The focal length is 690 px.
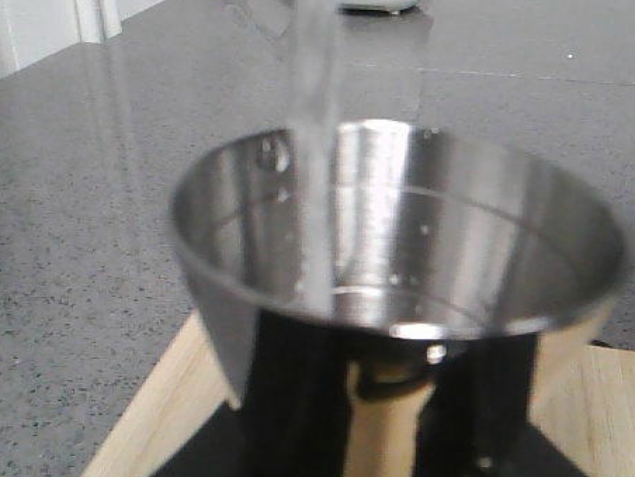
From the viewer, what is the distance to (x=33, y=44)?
72.3 centimetres

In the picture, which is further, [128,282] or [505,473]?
[128,282]

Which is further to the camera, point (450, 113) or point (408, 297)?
point (450, 113)

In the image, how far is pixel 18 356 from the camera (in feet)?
1.10

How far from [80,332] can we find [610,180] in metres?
0.37

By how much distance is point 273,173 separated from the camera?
0.09 metres

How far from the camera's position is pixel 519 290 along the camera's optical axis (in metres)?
0.09

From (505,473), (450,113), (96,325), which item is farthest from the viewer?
(450,113)

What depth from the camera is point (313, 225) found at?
93 millimetres

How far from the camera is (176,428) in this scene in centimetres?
27.1

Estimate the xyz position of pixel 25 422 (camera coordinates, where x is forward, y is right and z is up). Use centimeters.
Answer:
(30.0, -11.8, -7.4)

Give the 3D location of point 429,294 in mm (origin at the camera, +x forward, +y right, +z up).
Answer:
(97, 16, -8)

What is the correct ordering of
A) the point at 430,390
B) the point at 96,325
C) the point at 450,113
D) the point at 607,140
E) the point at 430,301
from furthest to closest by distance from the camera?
the point at 450,113
the point at 607,140
the point at 96,325
the point at 430,301
the point at 430,390

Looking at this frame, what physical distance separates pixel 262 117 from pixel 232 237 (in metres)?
0.53

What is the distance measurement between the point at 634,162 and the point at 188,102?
1.259ft

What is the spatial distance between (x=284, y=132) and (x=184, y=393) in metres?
0.22

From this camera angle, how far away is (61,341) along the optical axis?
34.3cm

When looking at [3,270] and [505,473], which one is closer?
[505,473]

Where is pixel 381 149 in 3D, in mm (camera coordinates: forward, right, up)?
(92, 9, 12)

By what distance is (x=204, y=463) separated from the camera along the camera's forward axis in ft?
0.26

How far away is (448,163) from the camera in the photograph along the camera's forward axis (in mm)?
90

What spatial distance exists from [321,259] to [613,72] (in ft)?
2.37
